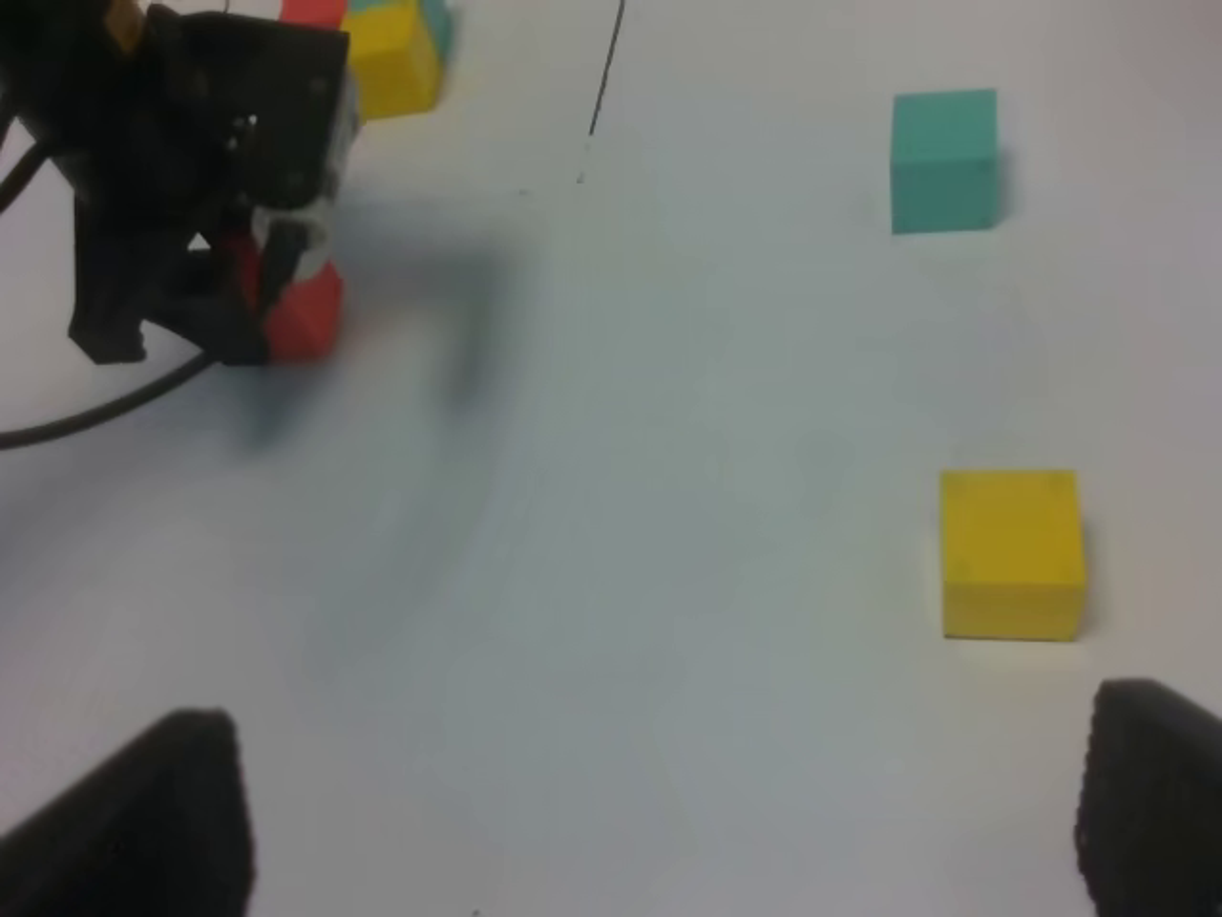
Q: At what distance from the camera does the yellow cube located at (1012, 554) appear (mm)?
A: Roughly 335 mm.
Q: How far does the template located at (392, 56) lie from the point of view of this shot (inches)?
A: I'd estimate 21.3 in.
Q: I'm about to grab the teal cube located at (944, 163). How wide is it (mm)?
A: 39 mm, roughly.
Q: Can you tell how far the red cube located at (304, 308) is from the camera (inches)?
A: The depth is 18.0 in.
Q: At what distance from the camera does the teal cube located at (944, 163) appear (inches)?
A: 17.1 in from the camera.
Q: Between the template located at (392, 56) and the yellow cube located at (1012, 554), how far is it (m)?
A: About 0.367 m.
